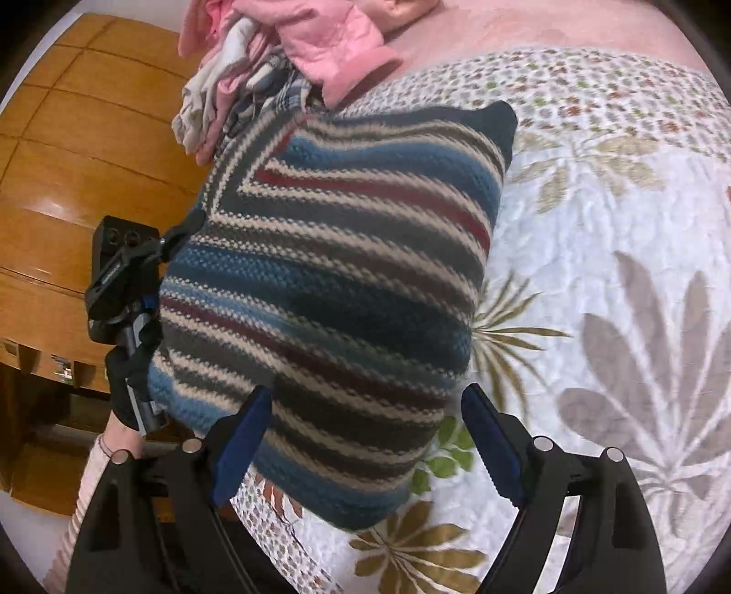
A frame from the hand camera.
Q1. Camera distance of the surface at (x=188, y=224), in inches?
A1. 7.0

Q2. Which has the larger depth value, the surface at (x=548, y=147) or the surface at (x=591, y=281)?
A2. surface at (x=548, y=147)

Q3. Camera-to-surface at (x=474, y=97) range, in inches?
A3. 8.8

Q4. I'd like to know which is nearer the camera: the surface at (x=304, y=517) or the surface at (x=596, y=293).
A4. surface at (x=596, y=293)

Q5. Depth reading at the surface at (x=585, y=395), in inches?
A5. 5.0

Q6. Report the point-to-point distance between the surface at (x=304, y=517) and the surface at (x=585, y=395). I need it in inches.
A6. 11.8

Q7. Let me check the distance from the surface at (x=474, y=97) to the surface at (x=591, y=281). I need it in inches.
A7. 9.3

